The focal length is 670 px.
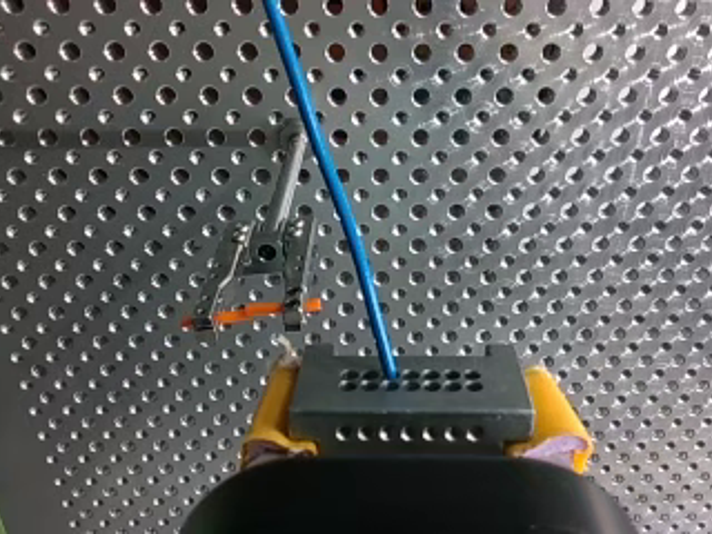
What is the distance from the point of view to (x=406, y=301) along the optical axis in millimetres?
377

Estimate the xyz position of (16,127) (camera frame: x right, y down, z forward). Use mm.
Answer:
(-161, -66, 335)

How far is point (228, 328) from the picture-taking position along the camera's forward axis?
392 millimetres

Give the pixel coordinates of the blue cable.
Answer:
(332, 190)

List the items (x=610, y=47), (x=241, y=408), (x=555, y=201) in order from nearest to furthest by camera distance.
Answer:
(x=610, y=47), (x=555, y=201), (x=241, y=408)

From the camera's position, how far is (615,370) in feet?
1.310

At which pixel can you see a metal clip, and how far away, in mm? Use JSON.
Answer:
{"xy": [263, 261], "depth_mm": 228}

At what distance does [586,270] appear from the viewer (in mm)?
366

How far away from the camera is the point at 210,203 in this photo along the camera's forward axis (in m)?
0.352

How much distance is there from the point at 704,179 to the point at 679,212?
21mm

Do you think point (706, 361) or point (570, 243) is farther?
point (706, 361)

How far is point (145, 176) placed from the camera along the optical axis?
35.0 centimetres

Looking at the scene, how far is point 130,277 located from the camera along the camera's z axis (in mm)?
373

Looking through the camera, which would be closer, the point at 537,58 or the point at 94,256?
the point at 537,58

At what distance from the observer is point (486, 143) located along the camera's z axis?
0.333 meters

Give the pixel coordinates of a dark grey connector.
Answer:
[408,392]

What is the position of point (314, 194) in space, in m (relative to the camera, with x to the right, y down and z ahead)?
(-0.021, -0.037, 0.348)

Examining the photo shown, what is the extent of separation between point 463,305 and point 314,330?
8.7 cm

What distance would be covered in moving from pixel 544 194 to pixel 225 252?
0.190 meters

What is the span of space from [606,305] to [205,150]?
0.771ft
